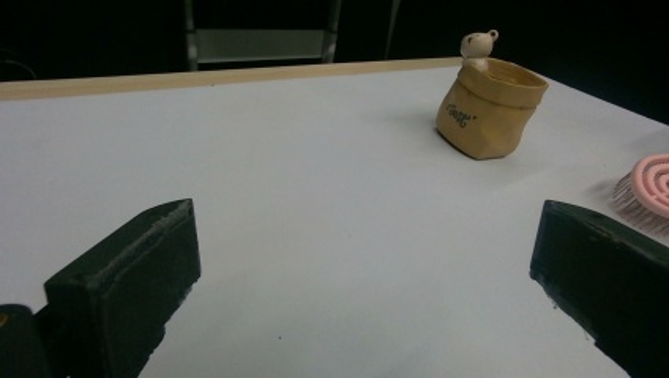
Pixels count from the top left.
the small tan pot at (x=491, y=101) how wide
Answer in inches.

Roughly 2.9 in

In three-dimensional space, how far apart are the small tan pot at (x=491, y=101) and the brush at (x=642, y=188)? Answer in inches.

Roughly 5.4 in

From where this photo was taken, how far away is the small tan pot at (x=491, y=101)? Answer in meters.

Roughly 0.300 m

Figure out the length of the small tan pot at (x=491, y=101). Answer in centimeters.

Roughly 10.4 cm

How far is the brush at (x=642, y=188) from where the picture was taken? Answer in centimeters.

Roughly 27.6 cm

